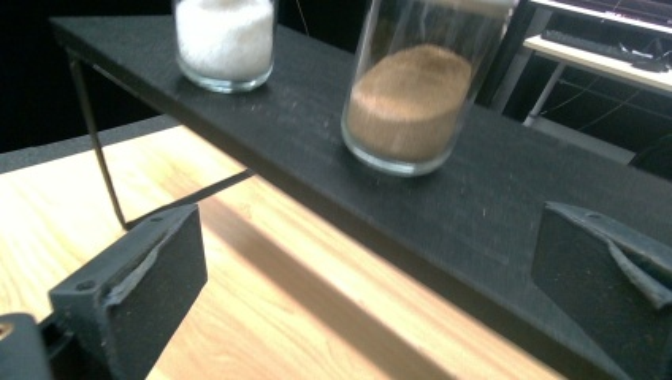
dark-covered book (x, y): dark-covered book not found
brown jar (x, y): (420, 87)
white jar visible: yes
farther from viewpoint the spot at pixel (216, 216) vs the spot at pixel (214, 26): spot at pixel (216, 216)
